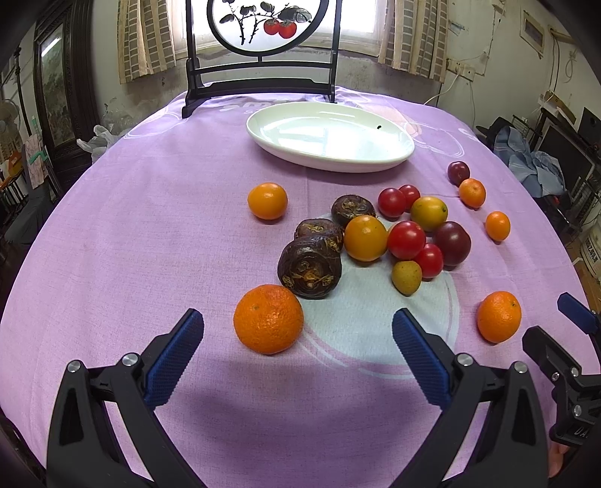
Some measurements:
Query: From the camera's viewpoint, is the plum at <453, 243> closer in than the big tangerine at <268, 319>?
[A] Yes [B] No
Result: B
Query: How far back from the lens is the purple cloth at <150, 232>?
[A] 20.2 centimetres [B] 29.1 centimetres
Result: A
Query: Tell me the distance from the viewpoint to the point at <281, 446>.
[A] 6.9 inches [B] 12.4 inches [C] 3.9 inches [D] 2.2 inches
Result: C
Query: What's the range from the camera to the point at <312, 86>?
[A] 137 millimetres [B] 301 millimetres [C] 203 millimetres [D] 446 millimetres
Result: D
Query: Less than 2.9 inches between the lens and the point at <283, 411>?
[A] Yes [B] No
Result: B
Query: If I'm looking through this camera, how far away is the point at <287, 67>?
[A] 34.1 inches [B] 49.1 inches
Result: A
